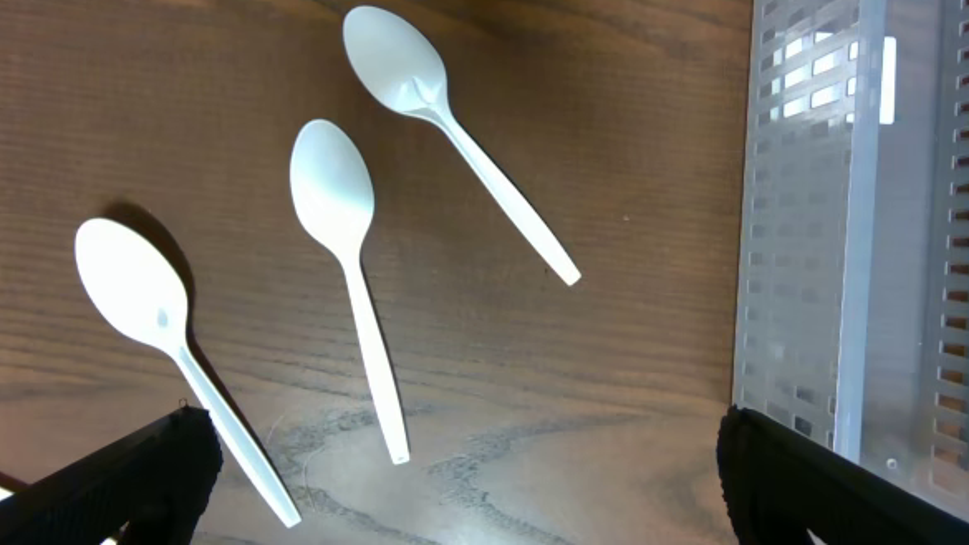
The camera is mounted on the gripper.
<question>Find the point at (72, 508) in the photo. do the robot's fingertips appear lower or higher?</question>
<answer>higher</answer>
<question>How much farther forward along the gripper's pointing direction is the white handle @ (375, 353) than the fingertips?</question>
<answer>5.5 inches</answer>
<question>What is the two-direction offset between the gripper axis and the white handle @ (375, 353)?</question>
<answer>1.6 inches left, 3.4 inches down</answer>
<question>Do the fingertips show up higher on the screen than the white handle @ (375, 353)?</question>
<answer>no</answer>
